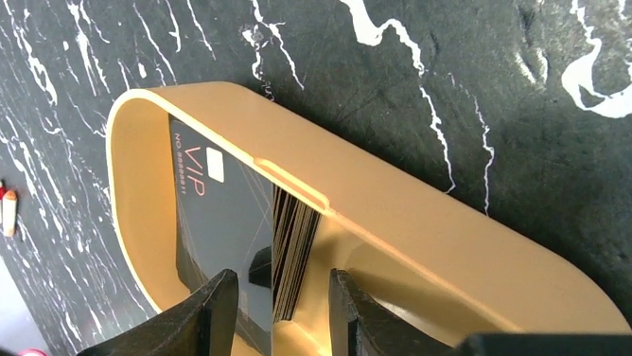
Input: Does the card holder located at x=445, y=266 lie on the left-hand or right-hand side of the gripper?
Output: Right.
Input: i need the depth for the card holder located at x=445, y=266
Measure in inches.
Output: 3.3 inches.
